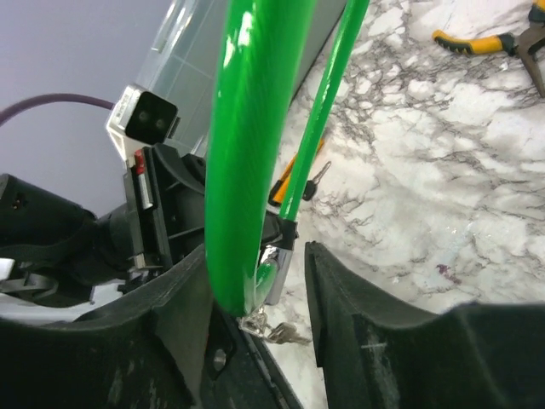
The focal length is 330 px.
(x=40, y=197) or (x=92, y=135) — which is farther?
(x=92, y=135)

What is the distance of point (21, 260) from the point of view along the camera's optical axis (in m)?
0.261

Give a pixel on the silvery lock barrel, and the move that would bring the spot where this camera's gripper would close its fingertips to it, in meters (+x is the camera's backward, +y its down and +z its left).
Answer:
(278,258), offset (-0.070, 0.014, -0.008)

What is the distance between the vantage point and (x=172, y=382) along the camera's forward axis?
0.086 meters

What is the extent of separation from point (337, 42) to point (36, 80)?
1.959 ft

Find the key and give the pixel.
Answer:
(286,333)

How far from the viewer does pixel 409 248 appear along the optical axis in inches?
12.74

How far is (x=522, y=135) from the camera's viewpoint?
27.6cm

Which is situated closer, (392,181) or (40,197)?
(40,197)

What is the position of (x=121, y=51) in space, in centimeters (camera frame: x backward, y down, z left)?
(-60.7, -28.5, 28.2)

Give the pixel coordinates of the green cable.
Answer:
(248, 128)

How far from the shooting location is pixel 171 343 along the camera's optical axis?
0.086 metres

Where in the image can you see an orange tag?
(287, 181)

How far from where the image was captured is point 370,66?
0.451 meters

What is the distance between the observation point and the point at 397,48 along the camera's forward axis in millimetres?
423

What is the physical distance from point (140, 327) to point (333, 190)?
38.0cm

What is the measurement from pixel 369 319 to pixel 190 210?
20.1 cm

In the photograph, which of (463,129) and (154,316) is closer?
(154,316)

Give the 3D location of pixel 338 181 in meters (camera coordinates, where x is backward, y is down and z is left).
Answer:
(-0.429, -0.032, -0.081)

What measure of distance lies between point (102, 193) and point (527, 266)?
708 mm

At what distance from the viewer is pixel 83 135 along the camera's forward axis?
2.079 feet
